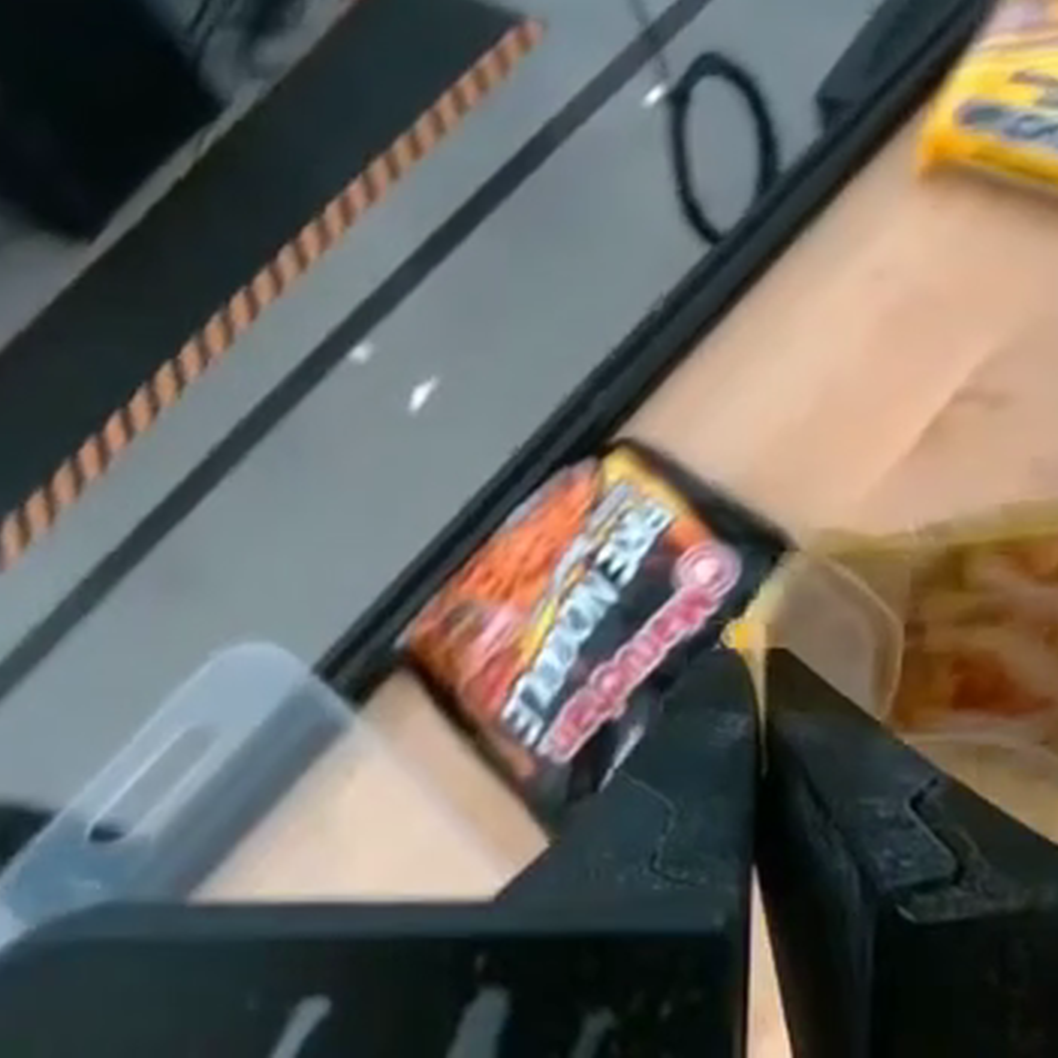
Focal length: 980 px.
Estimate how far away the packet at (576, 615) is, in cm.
38.4
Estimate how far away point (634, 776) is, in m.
0.072
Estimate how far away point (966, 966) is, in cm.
5.0
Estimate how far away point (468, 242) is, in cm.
177.2
